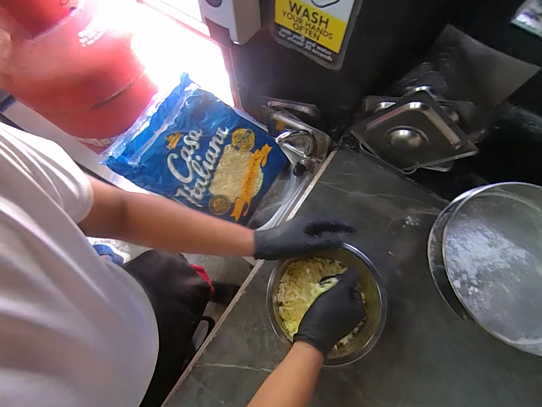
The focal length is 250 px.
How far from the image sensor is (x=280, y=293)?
1.532 feet

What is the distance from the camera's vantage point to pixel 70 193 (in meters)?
0.289

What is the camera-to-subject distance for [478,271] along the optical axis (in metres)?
0.406

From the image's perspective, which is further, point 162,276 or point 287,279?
point 162,276

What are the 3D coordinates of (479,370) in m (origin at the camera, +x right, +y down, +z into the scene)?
(0.401, 0.320, 0.473)

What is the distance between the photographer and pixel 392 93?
0.459m

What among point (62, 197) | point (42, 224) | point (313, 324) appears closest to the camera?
point (42, 224)

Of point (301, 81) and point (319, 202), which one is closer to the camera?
point (301, 81)

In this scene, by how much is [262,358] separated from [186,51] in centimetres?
90.6

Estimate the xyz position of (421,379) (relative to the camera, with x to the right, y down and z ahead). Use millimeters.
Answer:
(293, 343, 479)

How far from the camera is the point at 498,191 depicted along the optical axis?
440 mm

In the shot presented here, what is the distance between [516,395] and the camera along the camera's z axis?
0.453 m

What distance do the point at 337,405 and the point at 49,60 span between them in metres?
0.880

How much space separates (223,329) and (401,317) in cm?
36.5

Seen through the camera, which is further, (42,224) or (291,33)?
(291,33)

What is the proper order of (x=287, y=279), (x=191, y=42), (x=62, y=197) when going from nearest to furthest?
(x=62, y=197) → (x=287, y=279) → (x=191, y=42)

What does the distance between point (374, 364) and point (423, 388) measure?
0.326 feet

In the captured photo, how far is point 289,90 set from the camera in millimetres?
540

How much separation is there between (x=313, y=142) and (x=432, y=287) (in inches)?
15.89

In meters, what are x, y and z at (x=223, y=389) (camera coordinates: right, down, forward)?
(-0.092, 0.357, 0.473)

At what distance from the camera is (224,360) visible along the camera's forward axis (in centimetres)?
48.2

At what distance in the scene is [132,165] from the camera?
59.7 cm

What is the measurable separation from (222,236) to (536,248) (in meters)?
0.519
